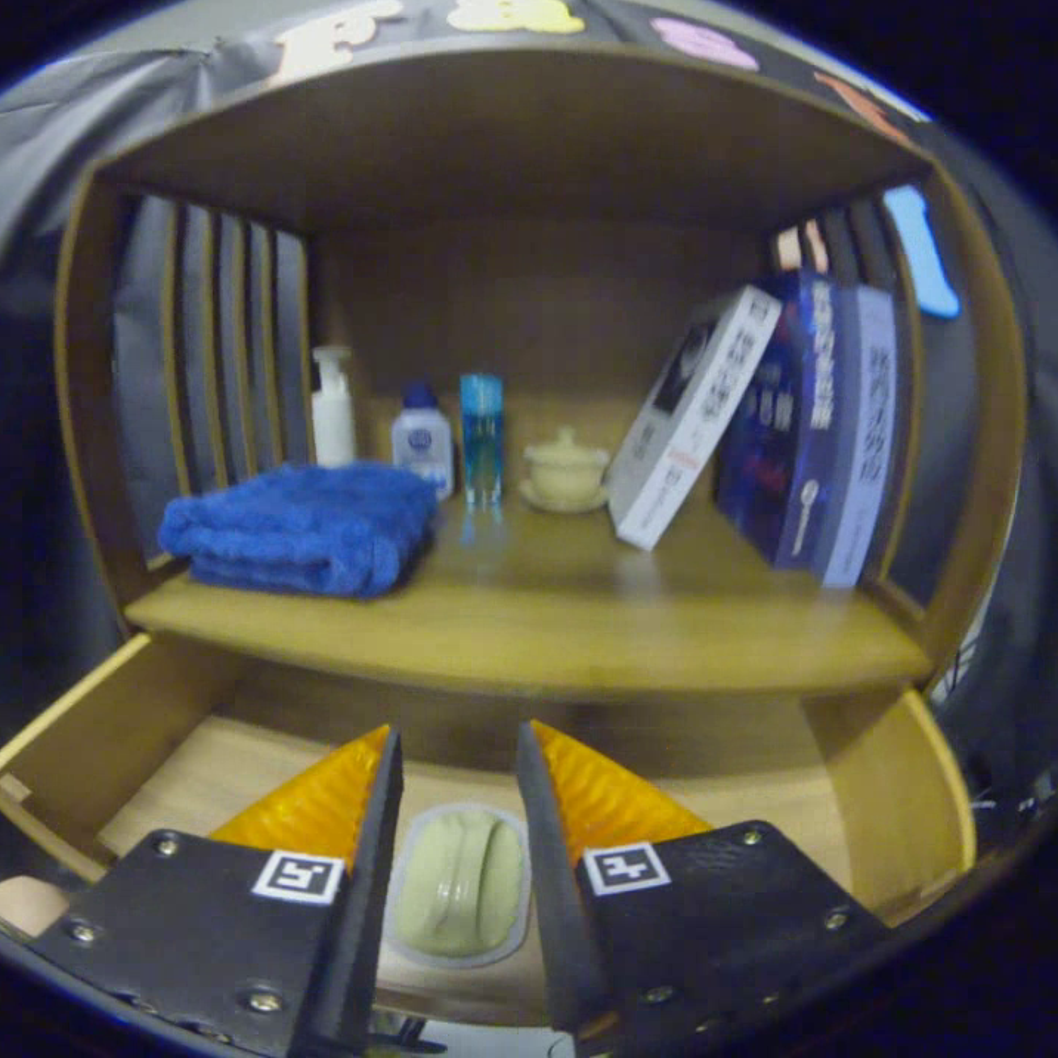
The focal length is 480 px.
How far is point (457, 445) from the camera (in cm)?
50.7
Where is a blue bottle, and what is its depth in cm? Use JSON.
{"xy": [480, 423], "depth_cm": 42.7}
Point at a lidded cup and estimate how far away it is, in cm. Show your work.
Pixel: (566, 470)
Opposite edges: (520, 468), (604, 475)
Span in the image = sqrt((604 - 520)**2 + (475 - 468)**2) = 84 px
Actual span ~ 7.6 cm
Distance = focal length * actual span / span in the image = 480 * 7.6 / 84 = 43.4 cm
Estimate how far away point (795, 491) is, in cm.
29.0
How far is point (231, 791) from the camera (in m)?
0.269
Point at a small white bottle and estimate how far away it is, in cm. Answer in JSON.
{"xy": [424, 445], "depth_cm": 46.4}
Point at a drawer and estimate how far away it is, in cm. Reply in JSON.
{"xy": [124, 741], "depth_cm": 24.9}
